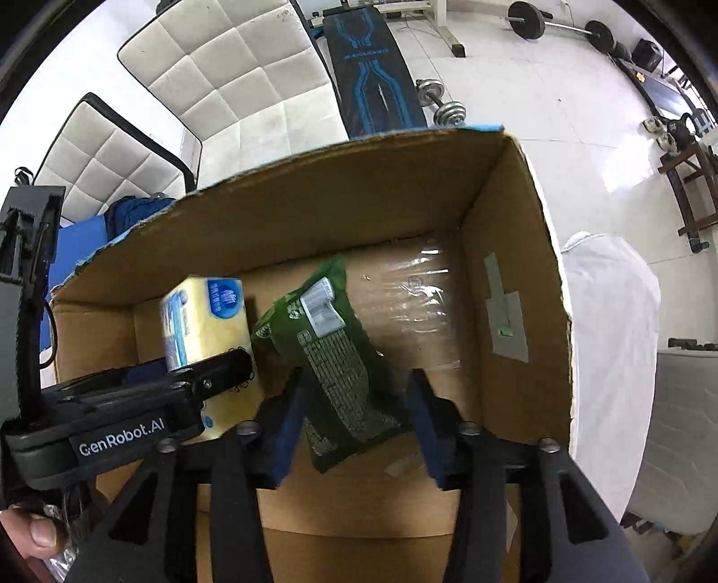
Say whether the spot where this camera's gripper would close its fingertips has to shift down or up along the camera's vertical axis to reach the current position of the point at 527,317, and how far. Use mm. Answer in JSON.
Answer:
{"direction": "up", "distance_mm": 31}

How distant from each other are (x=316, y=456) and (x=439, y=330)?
0.12 meters

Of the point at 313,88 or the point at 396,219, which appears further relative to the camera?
the point at 313,88

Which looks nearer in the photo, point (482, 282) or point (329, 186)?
point (329, 186)

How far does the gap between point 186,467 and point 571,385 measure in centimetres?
13.0

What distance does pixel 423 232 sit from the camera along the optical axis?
176 mm

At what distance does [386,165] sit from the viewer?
93 millimetres

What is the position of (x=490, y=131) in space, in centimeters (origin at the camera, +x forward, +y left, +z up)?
(7.4, -4.6, 6.0)

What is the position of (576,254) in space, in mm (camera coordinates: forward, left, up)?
(782, -814, 189)

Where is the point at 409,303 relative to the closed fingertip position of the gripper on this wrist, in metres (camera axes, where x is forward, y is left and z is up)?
(0.050, -0.033, 0.038)

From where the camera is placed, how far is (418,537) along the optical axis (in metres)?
0.17

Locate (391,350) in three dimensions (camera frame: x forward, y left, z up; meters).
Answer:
(0.178, -0.022, -0.029)

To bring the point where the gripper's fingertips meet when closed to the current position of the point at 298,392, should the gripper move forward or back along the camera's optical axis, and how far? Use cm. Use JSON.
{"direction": "back", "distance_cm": 2.3}

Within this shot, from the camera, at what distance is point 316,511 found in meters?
0.19

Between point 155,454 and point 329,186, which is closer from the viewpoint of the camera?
point 155,454

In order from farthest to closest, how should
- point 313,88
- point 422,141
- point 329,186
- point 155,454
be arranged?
1. point 313,88
2. point 329,186
3. point 422,141
4. point 155,454

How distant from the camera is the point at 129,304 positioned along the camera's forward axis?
22.1 cm

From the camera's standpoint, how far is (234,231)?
12.7 cm

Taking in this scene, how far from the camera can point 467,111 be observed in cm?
87.2

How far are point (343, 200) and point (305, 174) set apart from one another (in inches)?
1.15

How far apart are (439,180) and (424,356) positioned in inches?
4.39

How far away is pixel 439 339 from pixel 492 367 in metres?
0.04

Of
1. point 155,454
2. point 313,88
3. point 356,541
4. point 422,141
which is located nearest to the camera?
point 155,454

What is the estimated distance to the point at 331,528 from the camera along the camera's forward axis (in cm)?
18.7

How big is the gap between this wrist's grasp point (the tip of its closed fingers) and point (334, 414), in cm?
4.3

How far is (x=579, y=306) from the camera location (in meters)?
0.75

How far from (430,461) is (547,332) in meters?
0.07
